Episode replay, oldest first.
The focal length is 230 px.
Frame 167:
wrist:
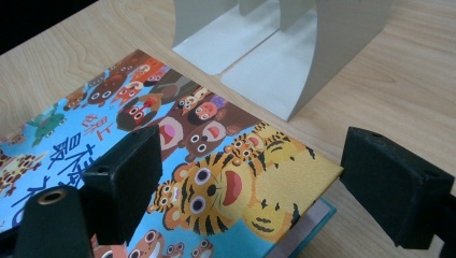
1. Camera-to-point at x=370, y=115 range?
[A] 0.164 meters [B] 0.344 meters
[A] 0.164 meters
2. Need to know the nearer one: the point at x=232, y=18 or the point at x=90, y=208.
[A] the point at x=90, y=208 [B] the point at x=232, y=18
[A] the point at x=90, y=208
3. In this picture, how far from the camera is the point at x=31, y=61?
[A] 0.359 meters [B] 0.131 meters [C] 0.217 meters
[A] 0.359 meters
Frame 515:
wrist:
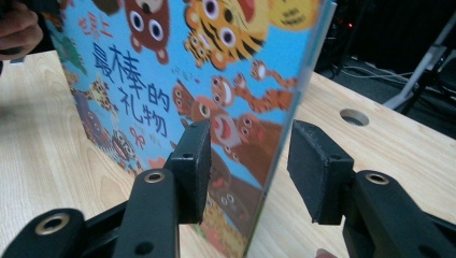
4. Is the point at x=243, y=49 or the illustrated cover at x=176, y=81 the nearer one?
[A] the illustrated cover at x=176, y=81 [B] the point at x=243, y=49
[B] the point at x=243, y=49
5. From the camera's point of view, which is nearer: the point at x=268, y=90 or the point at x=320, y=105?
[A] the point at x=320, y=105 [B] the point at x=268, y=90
[B] the point at x=268, y=90
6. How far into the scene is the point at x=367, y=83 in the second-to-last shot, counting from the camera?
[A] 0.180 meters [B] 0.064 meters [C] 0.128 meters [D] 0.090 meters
[A] 0.180 meters
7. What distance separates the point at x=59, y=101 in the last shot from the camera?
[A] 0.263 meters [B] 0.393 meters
[B] 0.393 meters
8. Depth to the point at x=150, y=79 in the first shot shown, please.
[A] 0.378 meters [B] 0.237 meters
[B] 0.237 meters
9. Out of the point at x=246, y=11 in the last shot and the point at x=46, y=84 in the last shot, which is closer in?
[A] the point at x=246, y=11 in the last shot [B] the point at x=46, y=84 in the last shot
[A] the point at x=246, y=11 in the last shot
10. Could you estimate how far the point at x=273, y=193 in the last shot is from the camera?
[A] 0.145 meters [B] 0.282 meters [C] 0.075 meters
[B] 0.282 meters
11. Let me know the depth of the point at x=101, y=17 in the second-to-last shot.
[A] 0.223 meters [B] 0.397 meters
[B] 0.397 meters
